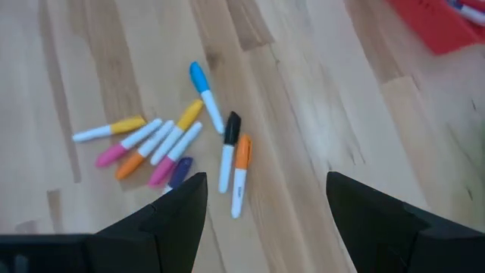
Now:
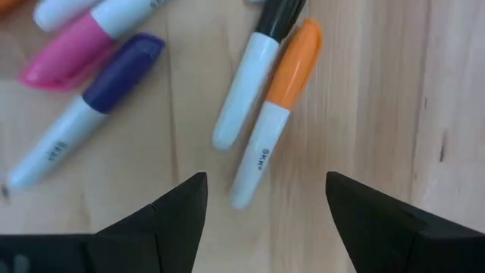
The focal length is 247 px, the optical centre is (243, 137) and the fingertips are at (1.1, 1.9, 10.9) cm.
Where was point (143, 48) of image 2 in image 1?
[185, 162]
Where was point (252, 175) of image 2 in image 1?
[237, 200]
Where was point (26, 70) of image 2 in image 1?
[149, 180]
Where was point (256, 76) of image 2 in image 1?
[228, 160]
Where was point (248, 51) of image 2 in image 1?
[223, 152]
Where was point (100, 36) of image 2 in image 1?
[170, 161]
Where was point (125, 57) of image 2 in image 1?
[180, 167]
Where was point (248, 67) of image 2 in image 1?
[224, 157]
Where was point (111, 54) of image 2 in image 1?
[175, 167]
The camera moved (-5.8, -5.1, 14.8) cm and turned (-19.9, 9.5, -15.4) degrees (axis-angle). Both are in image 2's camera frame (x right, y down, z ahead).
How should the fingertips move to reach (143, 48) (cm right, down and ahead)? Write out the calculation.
Same point in image 1: (185, 162)
Lens distortion: small
Without the rotation = (185, 162) rotated by (19.9, -9.5, 15.4) degrees = (144, 50)
Disparity in y = 50 - 48 = 2 px, too small to triangulate
Depth ≈ 9.7 cm
Right of the camera = (x - centre x) × depth / focal length = (143 - 243) × 9.7 / 247 = -3.9 cm
Down from the camera = (y - centre y) × depth / focal length = (48 - 137) × 9.7 / 247 = -3.5 cm
From the fingertips = (right, down, depth) - fingertips = (-3.9, -3.5, 9.7) - (1.1, 1.9, 10.9) = (-5.0, -5.4, -1.2) cm
Between the fingers? no
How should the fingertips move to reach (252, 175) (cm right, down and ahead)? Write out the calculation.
Same point in image 1: (237, 200)
Lens distortion: small
Without the rotation = (237, 200) rotated by (19.9, -9.5, 15.4) degrees = (191, 105)
Disparity in y = 105 - 175 = -70 px
Pixels from centre = 105 - 137 = -32 px
Depth = (focal length × move down - pixels from centre × move ahead) / disparity = (247 × (-5.1) - (-32) × 14.8) / (-70) = (-1259.7 - (-473.6)) / (-70) = -786.1 / (-70) = 11.2 cm
Right of the camera = (x - centre x) × depth / focal length = (252 - 243) × 11.2 / 247 = 0.4 cm
Down from the camera = (y - centre y) × depth / focal length = (175 - 137) × 11.2 / 247 = 1.7 cm
From the fingertips = (right, down, depth) - fingertips = (0.4, 1.7, 11.2) - (1.1, 1.9, 10.9) = (-0.7, -0.2, 0.3) cm
Between the fingers? yes
